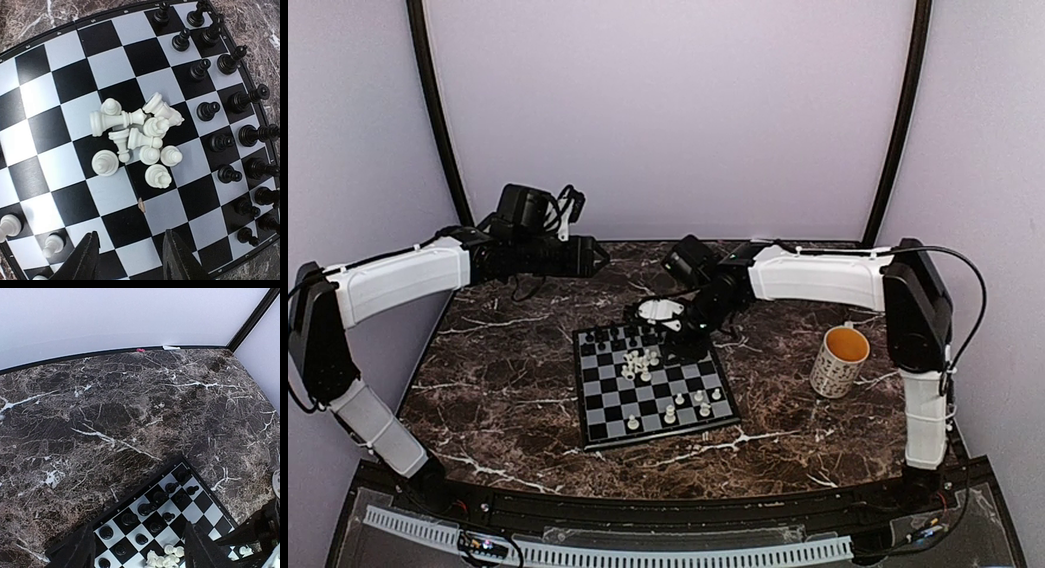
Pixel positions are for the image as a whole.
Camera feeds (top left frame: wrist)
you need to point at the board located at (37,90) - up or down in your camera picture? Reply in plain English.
Up, toward the board located at (37,90).
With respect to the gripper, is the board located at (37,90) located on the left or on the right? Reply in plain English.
For the board located at (37,90), it's left.
